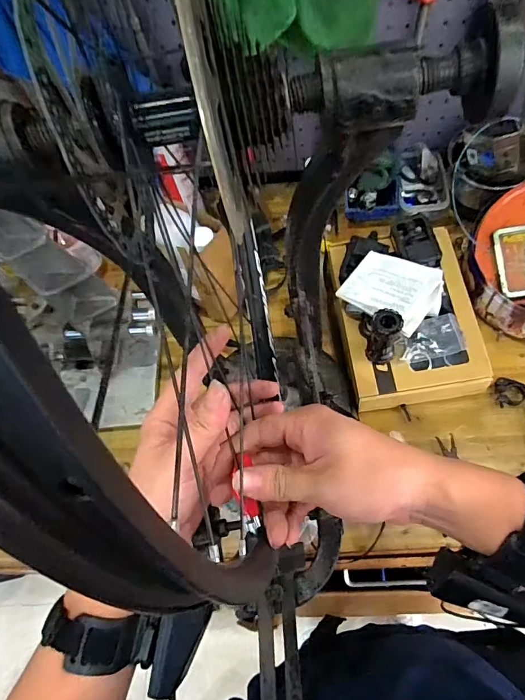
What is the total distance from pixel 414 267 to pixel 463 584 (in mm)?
561

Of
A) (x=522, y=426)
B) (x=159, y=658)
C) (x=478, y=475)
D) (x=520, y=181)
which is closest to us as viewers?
(x=478, y=475)

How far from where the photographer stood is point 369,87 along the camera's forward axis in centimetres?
28.0

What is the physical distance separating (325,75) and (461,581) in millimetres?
324

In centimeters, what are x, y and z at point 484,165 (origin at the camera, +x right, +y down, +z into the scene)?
(41.9, -32.7, 82.5)

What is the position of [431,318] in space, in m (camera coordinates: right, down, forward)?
(0.294, -0.044, 0.721)

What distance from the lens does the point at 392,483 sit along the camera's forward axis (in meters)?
0.23

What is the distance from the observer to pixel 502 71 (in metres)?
0.27

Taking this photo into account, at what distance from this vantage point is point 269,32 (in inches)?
26.71

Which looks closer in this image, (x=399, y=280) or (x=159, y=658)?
(x=159, y=658)

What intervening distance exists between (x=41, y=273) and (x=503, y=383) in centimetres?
71.2

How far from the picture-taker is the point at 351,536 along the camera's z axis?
643 millimetres

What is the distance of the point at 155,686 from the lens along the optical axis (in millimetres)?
270

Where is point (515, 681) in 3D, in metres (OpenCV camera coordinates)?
(0.229, 0.300, 0.310)

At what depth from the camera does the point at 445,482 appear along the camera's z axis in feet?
0.74

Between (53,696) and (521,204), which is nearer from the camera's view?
(53,696)

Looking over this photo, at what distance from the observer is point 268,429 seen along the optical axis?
0.28 metres

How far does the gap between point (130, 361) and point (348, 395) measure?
419mm

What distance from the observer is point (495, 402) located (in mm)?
676

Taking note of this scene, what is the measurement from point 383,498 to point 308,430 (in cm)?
6.3

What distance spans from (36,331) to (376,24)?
0.72 metres

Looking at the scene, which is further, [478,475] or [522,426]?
[522,426]

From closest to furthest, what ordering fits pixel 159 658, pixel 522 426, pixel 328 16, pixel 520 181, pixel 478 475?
pixel 478 475, pixel 159 658, pixel 522 426, pixel 328 16, pixel 520 181
